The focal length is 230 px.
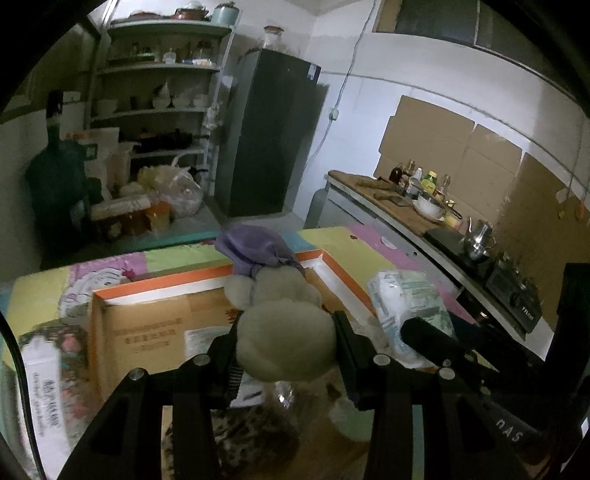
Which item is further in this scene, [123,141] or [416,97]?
[123,141]

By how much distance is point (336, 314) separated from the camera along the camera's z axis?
0.355 ft

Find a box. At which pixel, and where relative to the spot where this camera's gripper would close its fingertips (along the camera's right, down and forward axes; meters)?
[148, 321], offset (-0.145, 0.029, 0.057)

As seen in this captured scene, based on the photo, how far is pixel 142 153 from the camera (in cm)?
123.1

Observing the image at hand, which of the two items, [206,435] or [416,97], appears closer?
[206,435]

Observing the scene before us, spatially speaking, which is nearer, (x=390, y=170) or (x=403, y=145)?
(x=403, y=145)

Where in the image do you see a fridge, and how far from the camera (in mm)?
(273, 129), 1593 mm

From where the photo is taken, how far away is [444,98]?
0.893 m

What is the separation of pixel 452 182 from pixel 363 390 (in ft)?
4.577

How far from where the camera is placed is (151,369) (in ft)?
0.501

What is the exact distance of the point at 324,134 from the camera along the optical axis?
5.744 feet

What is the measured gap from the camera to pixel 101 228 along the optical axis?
1.955 feet

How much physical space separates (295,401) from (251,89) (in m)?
1.729

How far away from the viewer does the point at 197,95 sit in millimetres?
1248

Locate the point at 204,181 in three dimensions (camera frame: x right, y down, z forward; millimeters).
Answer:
(-815, -700, 1895)

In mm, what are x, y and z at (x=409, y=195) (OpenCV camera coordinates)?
(696, -374, 1189)

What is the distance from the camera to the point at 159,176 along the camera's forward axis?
0.859 meters

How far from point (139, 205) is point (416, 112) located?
157.7cm

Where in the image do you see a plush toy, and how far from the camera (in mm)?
(284,343), 84 mm

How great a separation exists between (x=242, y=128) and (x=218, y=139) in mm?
409
